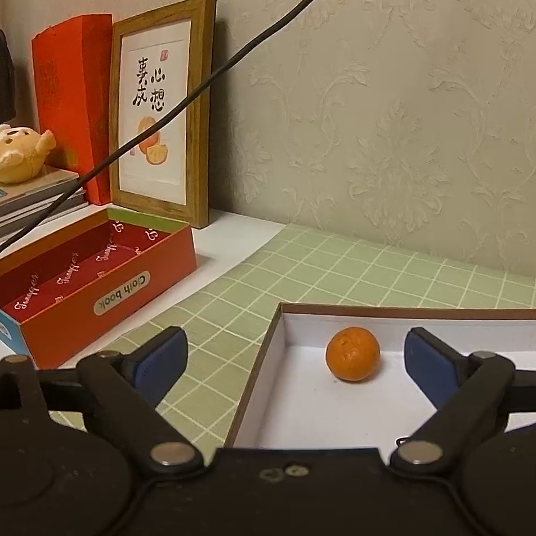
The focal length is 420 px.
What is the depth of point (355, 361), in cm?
30.7
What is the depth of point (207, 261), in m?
0.525
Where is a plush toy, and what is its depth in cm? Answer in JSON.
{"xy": [9, 153], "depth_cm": 65.3}
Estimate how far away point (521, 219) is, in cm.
45.3
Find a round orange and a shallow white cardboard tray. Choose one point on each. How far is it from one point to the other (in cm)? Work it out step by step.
Round orange: at (352, 354), depth: about 30.8 cm
Shallow white cardboard tray: at (477, 318), depth: about 32.7 cm
Offset across the image: about 11.1 cm
Depth offset = 32.7 - 30.8 = 1.9 cm
Total distance = sqrt(offset across the image^2 + depth offset^2) = sqrt(11.1^2 + 1.9^2) = 11.3 cm
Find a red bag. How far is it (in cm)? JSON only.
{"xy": [71, 106], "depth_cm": 69.5}
